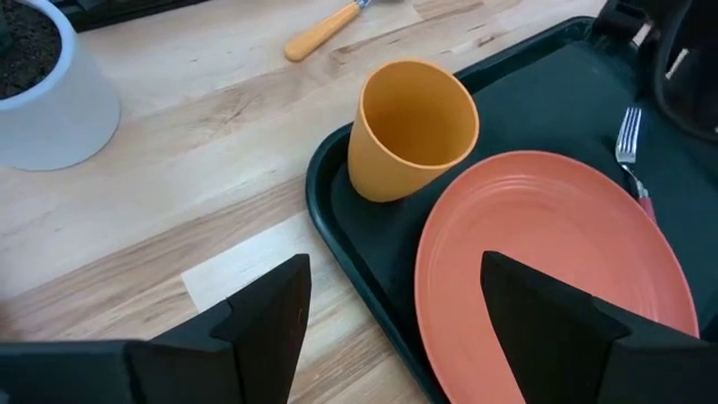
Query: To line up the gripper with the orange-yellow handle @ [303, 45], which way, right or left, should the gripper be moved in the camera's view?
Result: left
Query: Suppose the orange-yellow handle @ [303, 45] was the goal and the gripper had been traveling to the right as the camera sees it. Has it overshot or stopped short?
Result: overshot
